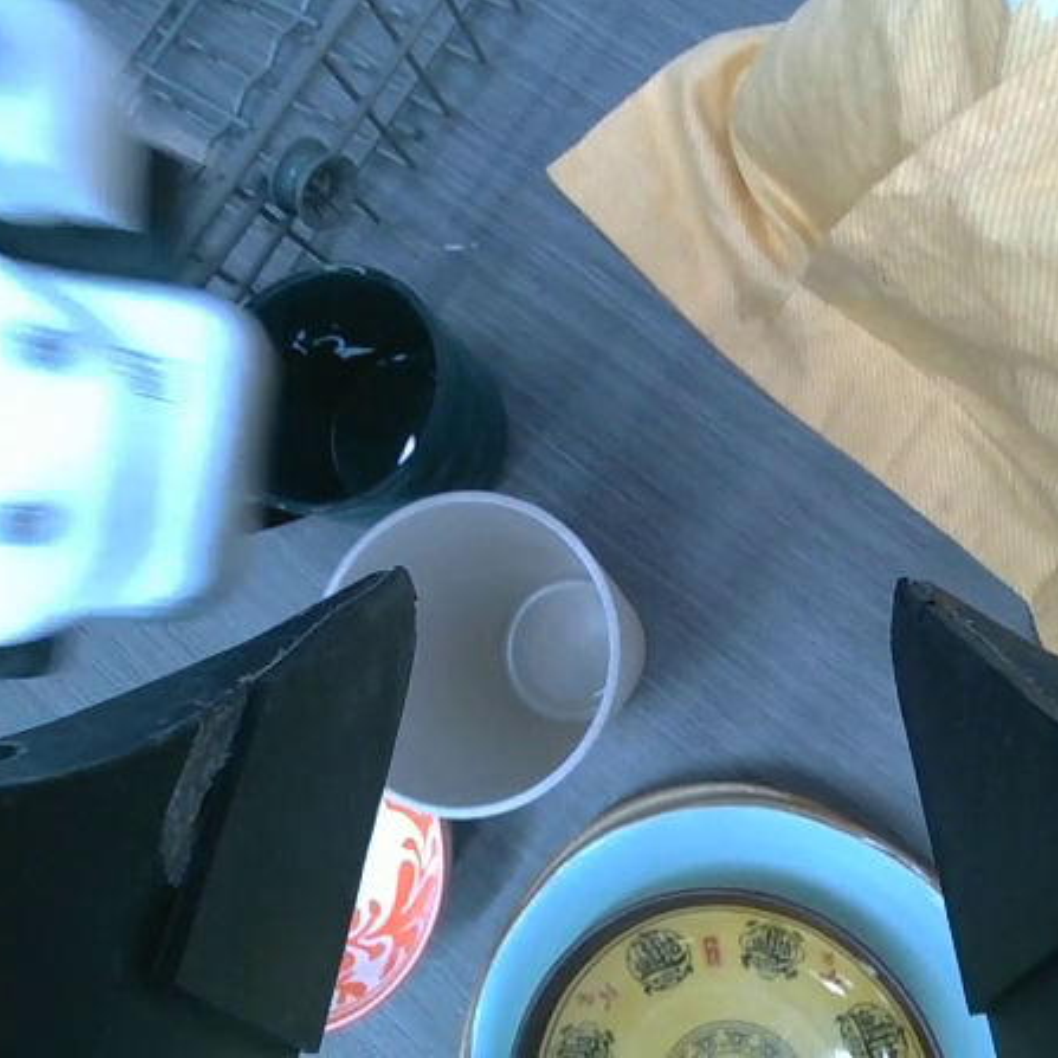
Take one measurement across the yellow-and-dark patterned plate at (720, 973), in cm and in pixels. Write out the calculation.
True size: about 11.6 cm
Edge pixels: (550, 973), (888, 973)
Apparent size = 888 - 550 = 338 px
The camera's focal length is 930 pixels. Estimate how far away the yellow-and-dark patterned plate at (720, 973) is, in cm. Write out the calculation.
Depth = focal length * true size / apparent size = 930 * 11.6 / 338 = 31.9 cm
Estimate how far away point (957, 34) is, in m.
0.26
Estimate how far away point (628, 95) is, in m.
0.41
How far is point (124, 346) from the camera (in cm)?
10.6
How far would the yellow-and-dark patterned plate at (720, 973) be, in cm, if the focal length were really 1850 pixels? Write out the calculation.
Depth = focal length * true size / apparent size = 1850 * 11.6 / 338 = 63.5 cm
